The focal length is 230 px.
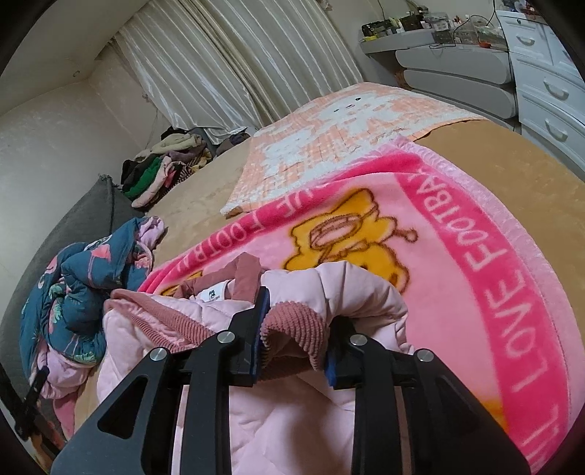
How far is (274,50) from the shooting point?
1.673m

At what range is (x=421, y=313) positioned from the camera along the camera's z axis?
20.3 centimetres

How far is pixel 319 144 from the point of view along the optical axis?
65.4cm

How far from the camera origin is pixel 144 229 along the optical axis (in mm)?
866

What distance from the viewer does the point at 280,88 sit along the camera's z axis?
77.58 inches

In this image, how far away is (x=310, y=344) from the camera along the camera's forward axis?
76mm

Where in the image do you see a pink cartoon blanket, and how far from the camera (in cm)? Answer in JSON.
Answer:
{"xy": [475, 263], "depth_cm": 19.2}

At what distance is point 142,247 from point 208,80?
2031mm

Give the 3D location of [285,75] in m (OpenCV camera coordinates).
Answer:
(-0.058, -1.714, 1.874)

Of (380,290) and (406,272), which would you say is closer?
(380,290)

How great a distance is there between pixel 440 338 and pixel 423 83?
1.827 metres

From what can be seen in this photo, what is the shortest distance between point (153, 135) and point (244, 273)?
2.739 meters

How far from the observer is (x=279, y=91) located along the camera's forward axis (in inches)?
78.34

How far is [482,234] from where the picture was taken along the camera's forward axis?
0.672 feet

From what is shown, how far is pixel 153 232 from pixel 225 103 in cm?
187.5

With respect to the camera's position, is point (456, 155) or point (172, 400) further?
point (456, 155)

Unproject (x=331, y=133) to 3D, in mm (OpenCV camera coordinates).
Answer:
(134, -353, 677)

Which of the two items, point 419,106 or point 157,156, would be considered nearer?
point 419,106
